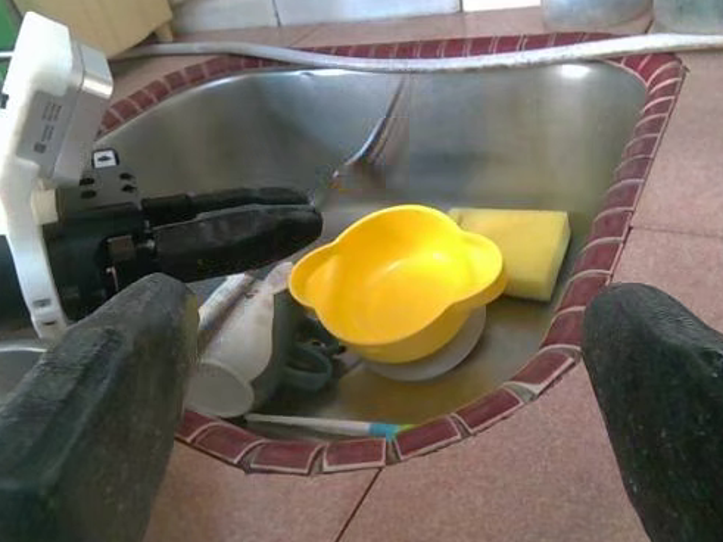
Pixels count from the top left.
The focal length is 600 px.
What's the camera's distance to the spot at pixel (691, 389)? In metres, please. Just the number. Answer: 0.072
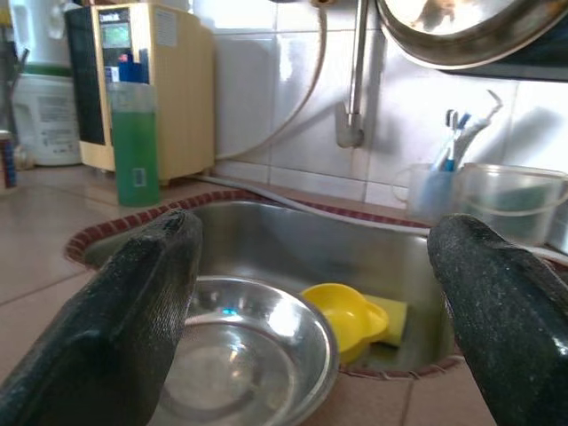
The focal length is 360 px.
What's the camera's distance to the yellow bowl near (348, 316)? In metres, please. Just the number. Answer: 0.471
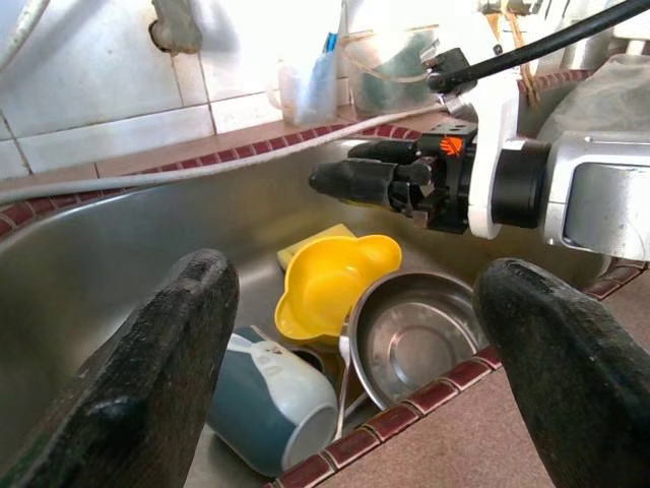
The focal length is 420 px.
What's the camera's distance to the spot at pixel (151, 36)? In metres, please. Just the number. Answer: 0.413
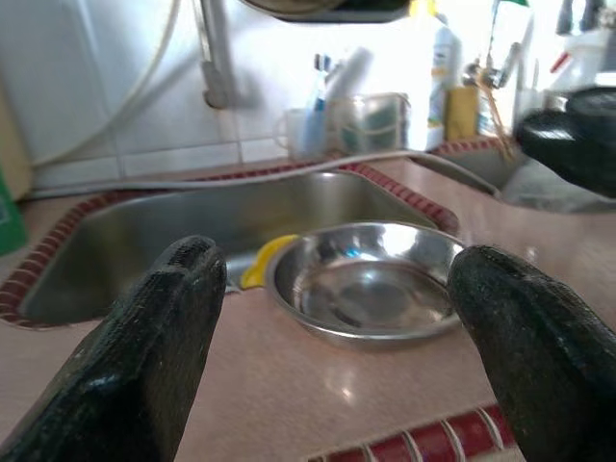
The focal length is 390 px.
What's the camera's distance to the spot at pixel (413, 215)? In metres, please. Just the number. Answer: 0.458
